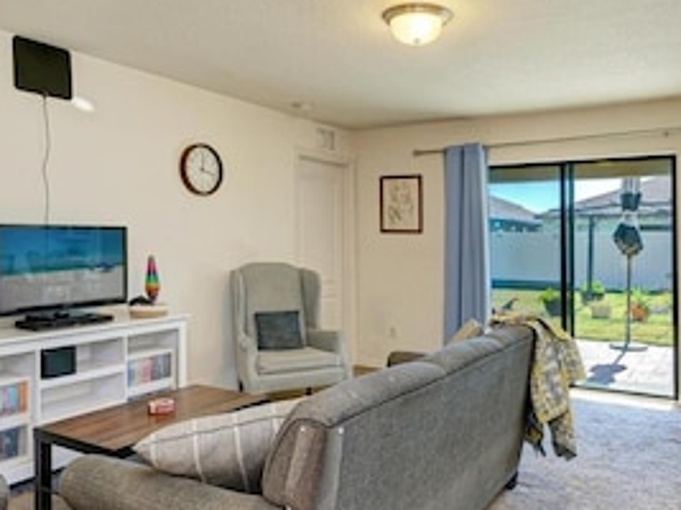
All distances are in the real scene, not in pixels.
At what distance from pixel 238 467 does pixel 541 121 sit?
4.18 meters

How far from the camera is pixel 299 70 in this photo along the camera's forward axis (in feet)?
12.8

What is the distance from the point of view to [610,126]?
4649mm

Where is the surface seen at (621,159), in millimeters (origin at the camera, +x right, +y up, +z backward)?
(2203, 751, -4717)

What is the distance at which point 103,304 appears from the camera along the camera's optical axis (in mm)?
3781

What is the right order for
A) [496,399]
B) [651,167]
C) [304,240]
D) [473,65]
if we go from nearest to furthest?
[496,399] < [473,65] < [651,167] < [304,240]

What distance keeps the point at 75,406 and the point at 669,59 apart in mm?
3847

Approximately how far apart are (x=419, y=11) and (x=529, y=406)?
6.23 ft

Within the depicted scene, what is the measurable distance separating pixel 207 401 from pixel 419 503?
1.41m

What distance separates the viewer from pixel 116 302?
12.6ft

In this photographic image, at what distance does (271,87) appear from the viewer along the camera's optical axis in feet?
14.4

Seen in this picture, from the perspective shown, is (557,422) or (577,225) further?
(577,225)

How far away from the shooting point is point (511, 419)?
2.79 metres

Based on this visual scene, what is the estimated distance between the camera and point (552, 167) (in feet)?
16.6

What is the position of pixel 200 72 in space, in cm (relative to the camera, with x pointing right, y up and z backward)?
(-88, 118, -408)

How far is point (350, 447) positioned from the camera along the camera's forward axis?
153 cm

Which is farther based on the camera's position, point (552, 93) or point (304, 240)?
point (304, 240)

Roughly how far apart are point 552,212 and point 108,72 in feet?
11.4

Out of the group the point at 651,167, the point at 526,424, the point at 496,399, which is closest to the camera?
the point at 496,399

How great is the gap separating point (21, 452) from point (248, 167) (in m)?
2.53

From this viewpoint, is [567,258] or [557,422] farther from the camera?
[567,258]

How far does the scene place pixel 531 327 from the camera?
2.88 metres

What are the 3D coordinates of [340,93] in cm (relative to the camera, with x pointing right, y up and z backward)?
(2, 117, -447)
